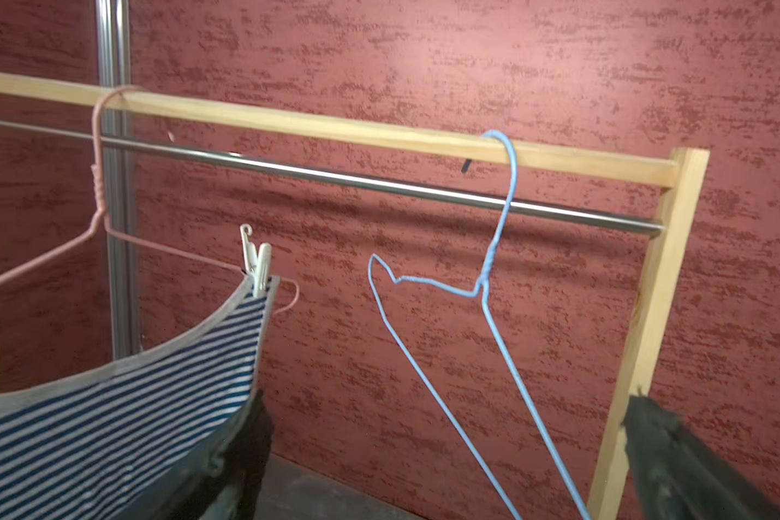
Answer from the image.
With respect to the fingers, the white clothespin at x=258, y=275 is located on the left.
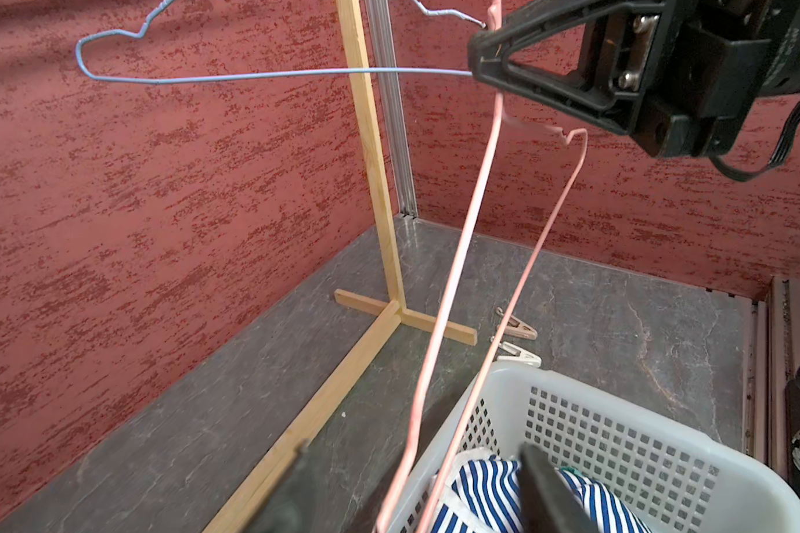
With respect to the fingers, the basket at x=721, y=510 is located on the right.
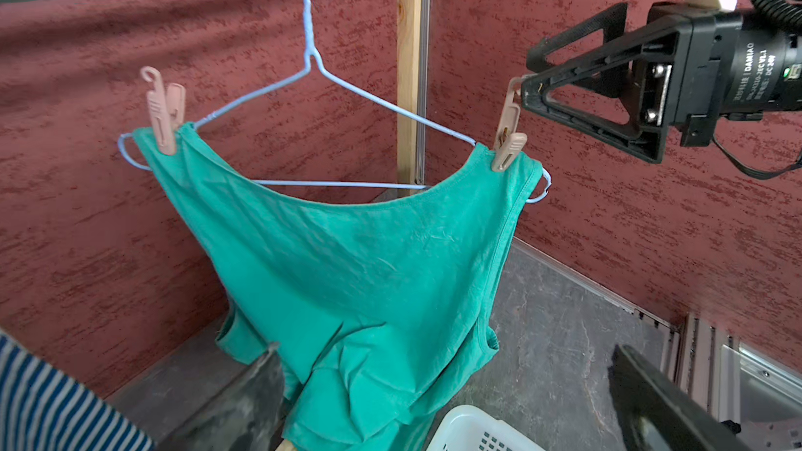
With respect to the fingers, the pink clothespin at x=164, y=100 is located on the left.
